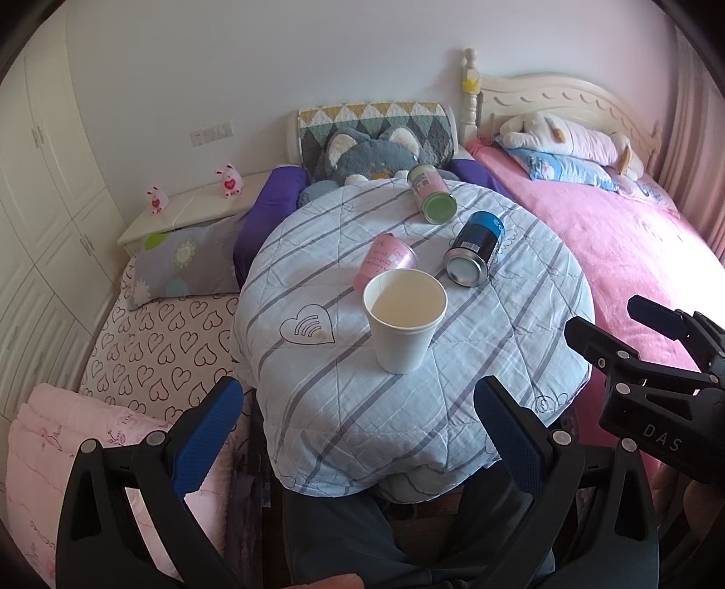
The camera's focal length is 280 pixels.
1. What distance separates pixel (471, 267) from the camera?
approximately 0.332 m
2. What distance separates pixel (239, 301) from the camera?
approximately 0.389 m
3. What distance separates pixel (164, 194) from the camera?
approximately 1.215 m
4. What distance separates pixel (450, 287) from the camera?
approximately 0.361 m
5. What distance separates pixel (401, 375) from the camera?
approximately 0.279 m
